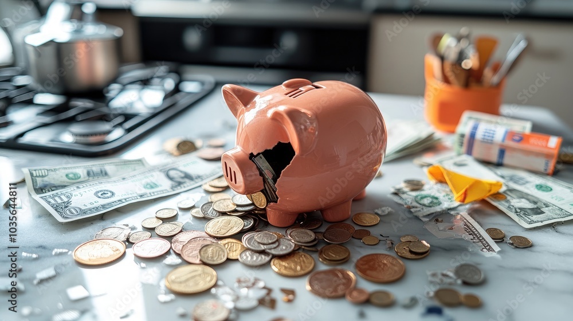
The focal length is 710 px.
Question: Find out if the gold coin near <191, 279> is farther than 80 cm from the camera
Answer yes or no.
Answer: no

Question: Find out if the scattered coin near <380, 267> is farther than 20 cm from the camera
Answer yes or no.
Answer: yes

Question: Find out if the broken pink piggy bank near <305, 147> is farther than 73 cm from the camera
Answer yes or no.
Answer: no

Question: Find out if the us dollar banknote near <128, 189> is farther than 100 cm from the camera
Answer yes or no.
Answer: no

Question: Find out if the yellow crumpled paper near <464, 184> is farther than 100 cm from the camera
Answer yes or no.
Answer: no

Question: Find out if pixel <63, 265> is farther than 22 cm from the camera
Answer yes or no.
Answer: yes

